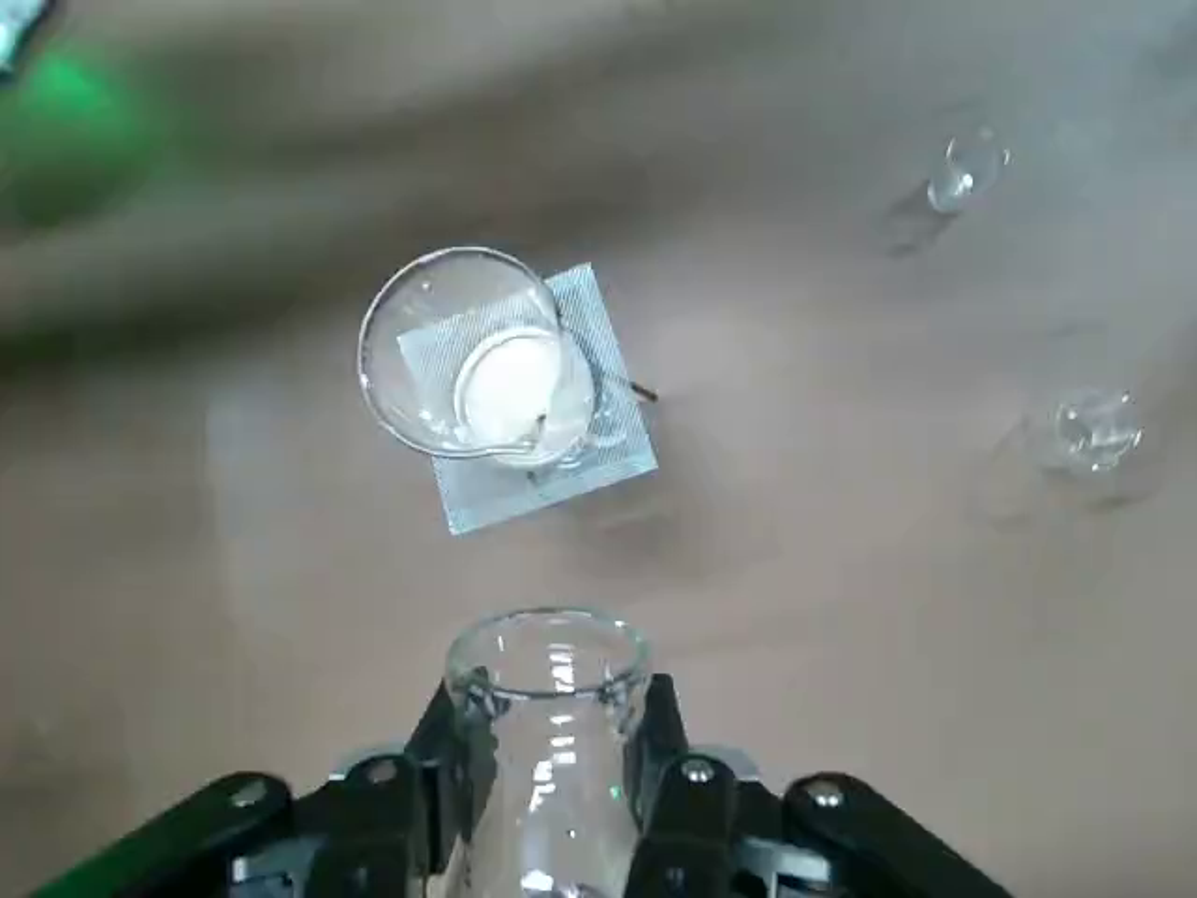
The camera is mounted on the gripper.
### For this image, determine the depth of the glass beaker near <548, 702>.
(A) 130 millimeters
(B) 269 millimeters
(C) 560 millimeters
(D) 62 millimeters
A

